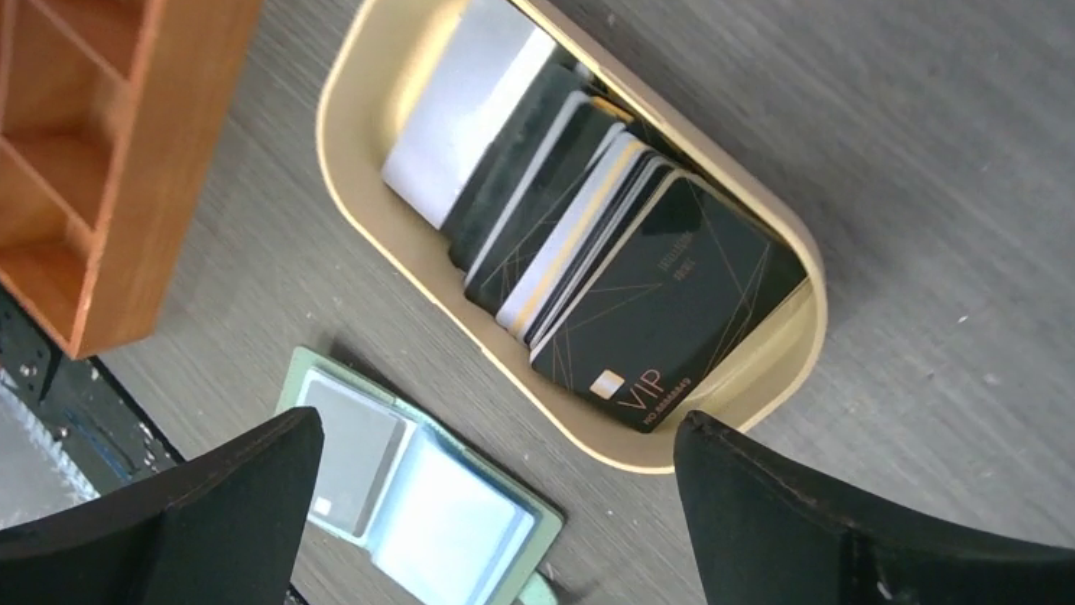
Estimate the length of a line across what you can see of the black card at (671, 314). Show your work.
Real span ≈ 5.2 cm
Opposite edges: (604, 263), (725, 355)
Apparent span = √((725 - 604)² + (355 - 263)²) = 152 px
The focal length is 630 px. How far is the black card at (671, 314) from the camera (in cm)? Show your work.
Depth = focal length · real span / apparent span = 630 · 5.2 / 152 = 21.6 cm
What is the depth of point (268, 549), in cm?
11.7
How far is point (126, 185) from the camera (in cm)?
29.5
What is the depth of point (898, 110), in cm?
18.7
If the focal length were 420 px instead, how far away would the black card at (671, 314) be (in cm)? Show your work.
Depth = focal length · real span / apparent span = 420 · 5.2 / 152 = 14.4 cm
